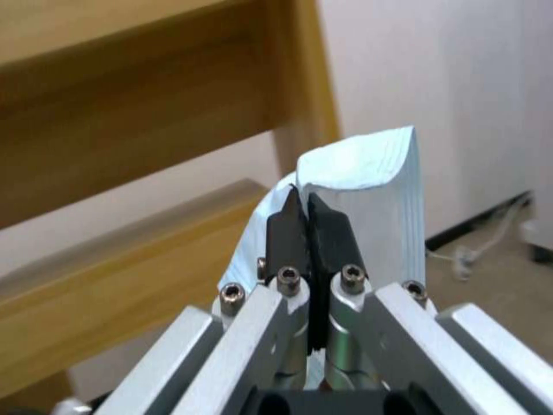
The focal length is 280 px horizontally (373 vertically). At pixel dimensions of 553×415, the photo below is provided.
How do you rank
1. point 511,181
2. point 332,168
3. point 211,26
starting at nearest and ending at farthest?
point 332,168, point 211,26, point 511,181

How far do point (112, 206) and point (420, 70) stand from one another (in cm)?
124.7

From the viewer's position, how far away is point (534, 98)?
30.97 inches

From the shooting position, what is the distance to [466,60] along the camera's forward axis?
1224 millimetres

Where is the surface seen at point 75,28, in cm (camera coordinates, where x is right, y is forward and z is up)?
(-20.9, 29.0, 13.9)

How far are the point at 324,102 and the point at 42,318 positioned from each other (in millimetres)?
405

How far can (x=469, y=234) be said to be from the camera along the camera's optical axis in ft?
4.06

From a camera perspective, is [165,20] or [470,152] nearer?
[165,20]

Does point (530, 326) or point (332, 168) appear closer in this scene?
point (332, 168)

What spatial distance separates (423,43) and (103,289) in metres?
1.30

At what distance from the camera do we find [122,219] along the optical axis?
3.010 ft

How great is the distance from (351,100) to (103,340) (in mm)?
1003

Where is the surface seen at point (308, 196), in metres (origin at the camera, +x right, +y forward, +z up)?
(0.016, 0.142, 0.004)

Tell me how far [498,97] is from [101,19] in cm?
160.2

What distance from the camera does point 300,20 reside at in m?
0.34

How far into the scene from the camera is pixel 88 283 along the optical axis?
34.8 cm

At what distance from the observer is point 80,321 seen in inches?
13.73

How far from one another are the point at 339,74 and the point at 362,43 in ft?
0.47

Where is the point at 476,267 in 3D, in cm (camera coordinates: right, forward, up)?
(75.2, 103.2, -17.2)

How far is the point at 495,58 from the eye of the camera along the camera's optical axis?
1.26 m

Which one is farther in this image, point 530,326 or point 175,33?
point 530,326

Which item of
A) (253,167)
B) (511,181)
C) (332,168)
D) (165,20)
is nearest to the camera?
(332,168)

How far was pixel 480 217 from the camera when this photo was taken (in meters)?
1.33
